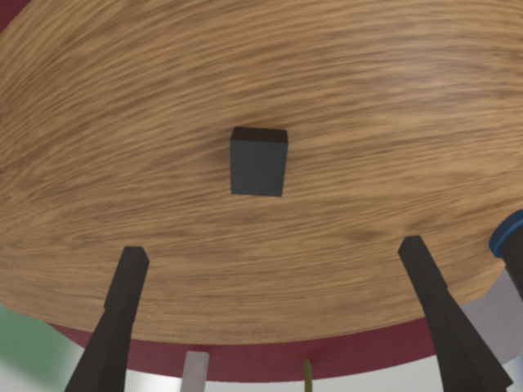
which closer to fingertip, the block or point 238,223 -> The block.
Quick one: is point 210,52 leftward of the tool tip? -> Yes.
Is point 351,71 less than 0.23 meters from where the fingers end? -> Yes.
how far ahead along the gripper direction is point 210,52
No need to be exact. -> 0.13 meters.
